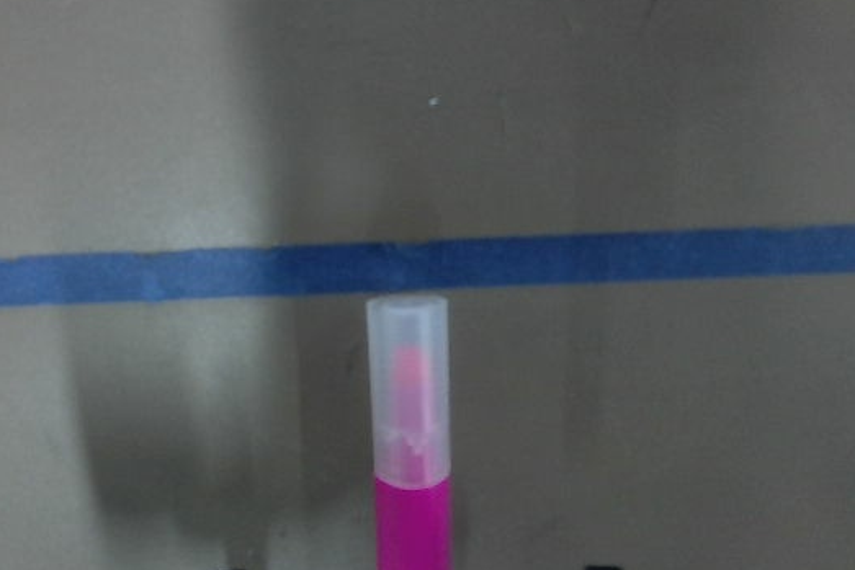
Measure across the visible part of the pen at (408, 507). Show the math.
True span ≈ 1.5 cm
Edges: (376, 508), (449, 507)
Apparent span = √((449 - 376)² + (508 - 507)²) = 73 px
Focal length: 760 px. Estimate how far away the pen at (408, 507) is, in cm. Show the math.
Depth = focal length × true span / apparent span = 760 × 1.5 / 73 = 15.6 cm
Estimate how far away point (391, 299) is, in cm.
15.0
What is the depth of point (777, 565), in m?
0.171
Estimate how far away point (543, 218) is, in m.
0.152
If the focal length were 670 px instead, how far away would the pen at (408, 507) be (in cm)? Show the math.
Depth = focal length × true span / apparent span = 670 × 1.5 / 73 = 13.8 cm
